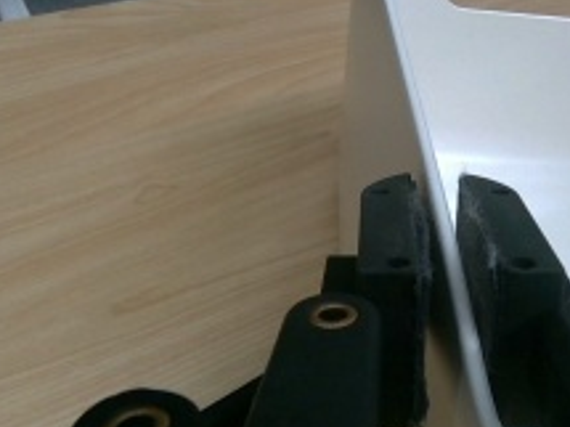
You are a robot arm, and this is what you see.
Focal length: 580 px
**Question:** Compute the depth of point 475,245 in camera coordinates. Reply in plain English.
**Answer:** Point 475,245 is at a depth of 8.5 cm.

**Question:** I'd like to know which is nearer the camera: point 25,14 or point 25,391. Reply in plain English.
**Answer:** Of point 25,14 and point 25,391, the camera is closer to point 25,391.

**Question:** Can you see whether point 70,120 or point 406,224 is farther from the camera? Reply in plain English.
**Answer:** Comparing point 406,224 and point 70,120, the more distant object is point 70,120.

